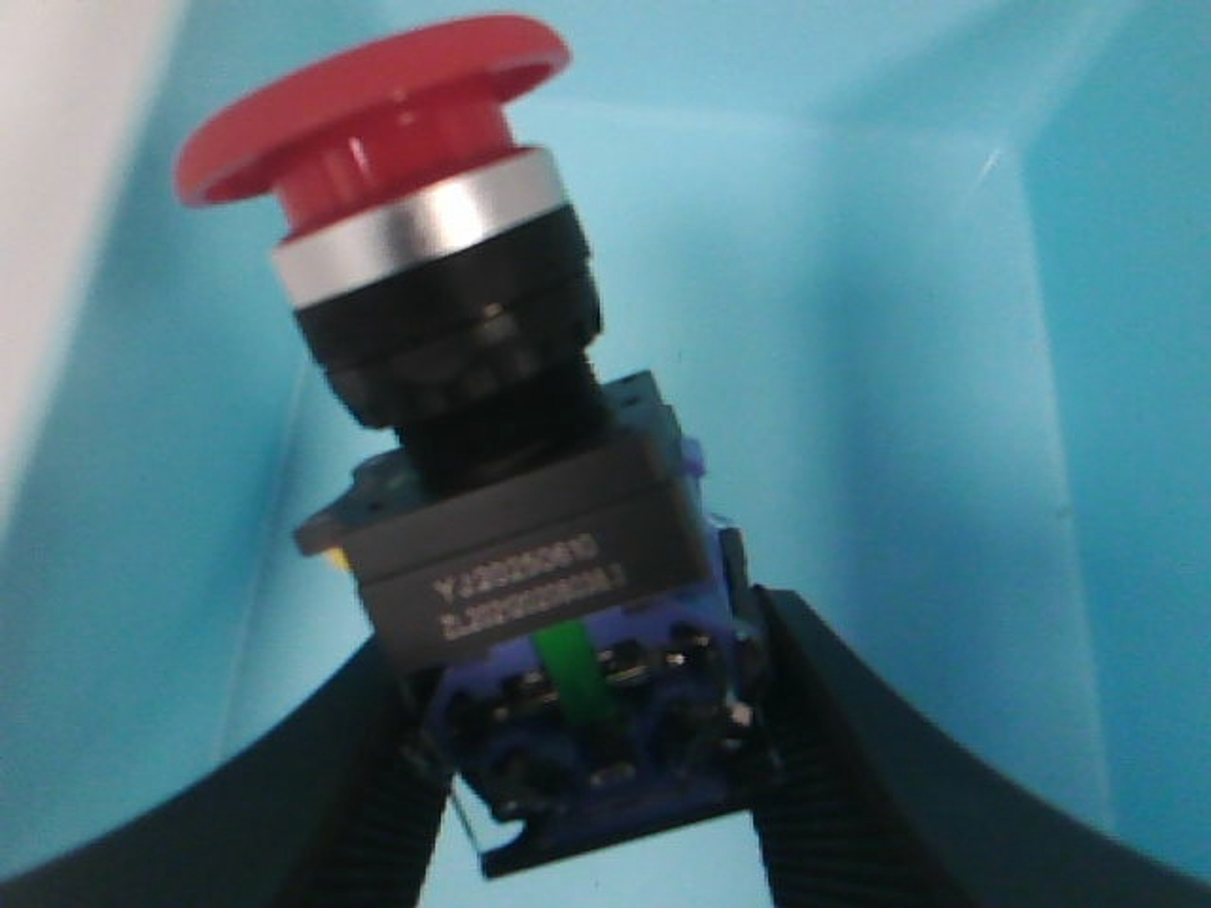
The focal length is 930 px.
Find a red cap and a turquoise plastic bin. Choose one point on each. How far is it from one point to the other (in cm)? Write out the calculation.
Red cap: at (392, 114), depth ≈ 8.0 cm
Turquoise plastic bin: at (901, 235), depth ≈ 29.9 cm
Gap in the image plane ≈ 12.0 cm
Depth gap = 29.9 − 8.0 = 21.9 cm
Distance = √(gap in the image plane² + depth gap²) = √(12.0² + 21.9²) = 25.0 cm
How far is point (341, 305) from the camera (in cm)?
8.2
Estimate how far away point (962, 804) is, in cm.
7.1
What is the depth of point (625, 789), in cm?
9.1
